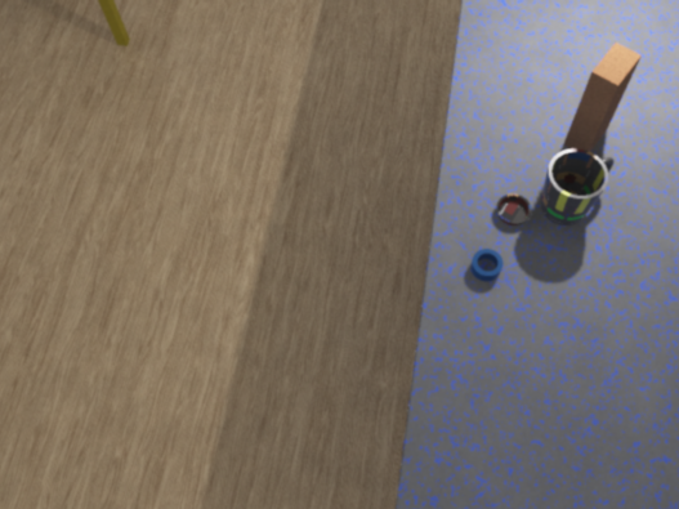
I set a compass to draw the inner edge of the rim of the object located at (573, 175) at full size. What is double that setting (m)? Approximately 0.081m.
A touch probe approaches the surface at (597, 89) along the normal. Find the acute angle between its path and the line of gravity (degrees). Approximately 90 degrees.
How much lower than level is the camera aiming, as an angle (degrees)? Approximately 61 degrees.
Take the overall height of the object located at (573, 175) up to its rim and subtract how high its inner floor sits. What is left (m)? Approximately 0.089m.
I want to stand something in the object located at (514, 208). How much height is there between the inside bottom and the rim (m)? Approximately 0.010m.
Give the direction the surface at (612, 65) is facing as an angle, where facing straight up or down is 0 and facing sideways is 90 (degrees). Approximately 0 degrees.
